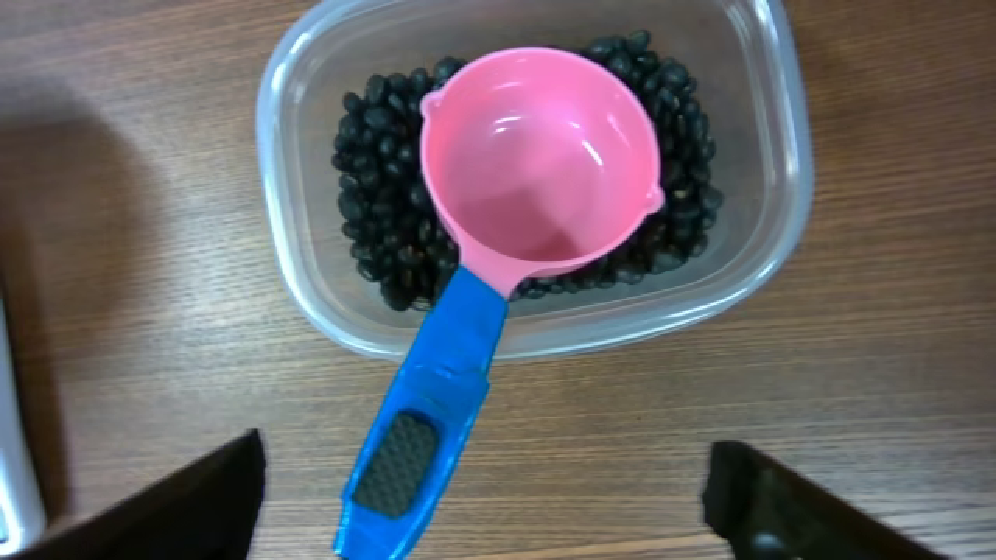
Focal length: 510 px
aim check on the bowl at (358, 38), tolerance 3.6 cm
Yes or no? no
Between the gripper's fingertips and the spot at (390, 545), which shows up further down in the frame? the spot at (390, 545)
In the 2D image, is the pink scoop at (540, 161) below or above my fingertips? above
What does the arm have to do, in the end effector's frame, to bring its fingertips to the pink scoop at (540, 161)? 1.6 cm to the right, then 3.6 cm up, then 10.4 cm forward
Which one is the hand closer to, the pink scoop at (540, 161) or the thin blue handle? thin blue handle
